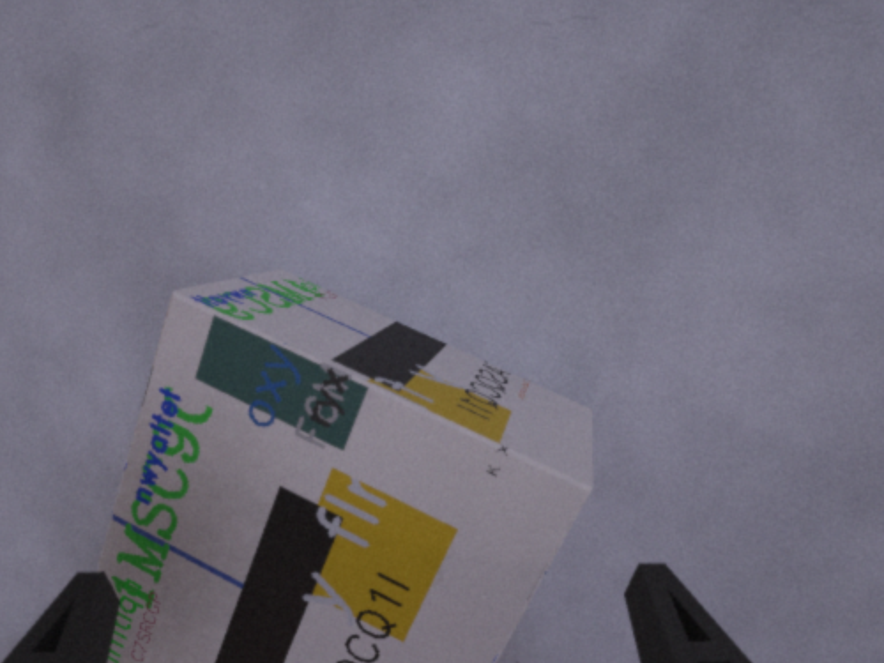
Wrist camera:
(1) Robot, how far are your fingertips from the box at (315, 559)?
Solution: The Euclidean distance from the gripper fingertips to the box at (315, 559) is 2.6 centimetres.
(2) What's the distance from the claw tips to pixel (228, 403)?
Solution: The Euclidean distance from the gripper fingertips to pixel (228, 403) is 4.6 centimetres.
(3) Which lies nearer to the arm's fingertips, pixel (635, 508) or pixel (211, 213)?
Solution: Checking pixel (635, 508) against pixel (211, 213), the one nearer my gripper is pixel (635, 508).
